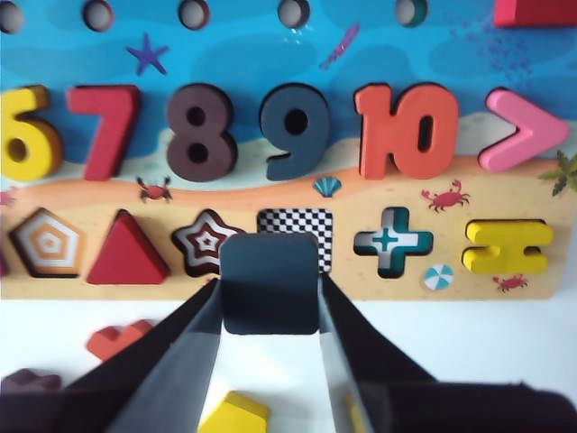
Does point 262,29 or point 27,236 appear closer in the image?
point 262,29

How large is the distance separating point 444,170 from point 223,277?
11.5 cm

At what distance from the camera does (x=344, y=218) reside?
0.190 meters

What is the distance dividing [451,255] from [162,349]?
0.156 m

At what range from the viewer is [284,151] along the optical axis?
0.590 feet

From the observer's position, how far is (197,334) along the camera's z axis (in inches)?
3.55

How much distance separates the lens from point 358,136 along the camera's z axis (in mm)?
178

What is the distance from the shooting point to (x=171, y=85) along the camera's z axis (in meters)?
0.174

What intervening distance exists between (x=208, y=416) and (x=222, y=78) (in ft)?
0.519

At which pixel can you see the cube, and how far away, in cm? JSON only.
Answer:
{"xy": [270, 280], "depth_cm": 11.6}

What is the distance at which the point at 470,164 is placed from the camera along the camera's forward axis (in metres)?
0.182

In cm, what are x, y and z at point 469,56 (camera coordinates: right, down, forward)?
(7.2, -6.5, 16.9)

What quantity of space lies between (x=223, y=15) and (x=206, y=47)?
0.045ft

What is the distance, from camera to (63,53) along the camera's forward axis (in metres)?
0.172

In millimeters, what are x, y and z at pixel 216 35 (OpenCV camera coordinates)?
(-31, -73, 168)

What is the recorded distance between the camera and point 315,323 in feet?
0.389

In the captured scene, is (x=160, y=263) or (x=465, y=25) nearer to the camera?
(x=465, y=25)

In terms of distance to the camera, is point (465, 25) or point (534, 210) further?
point (534, 210)
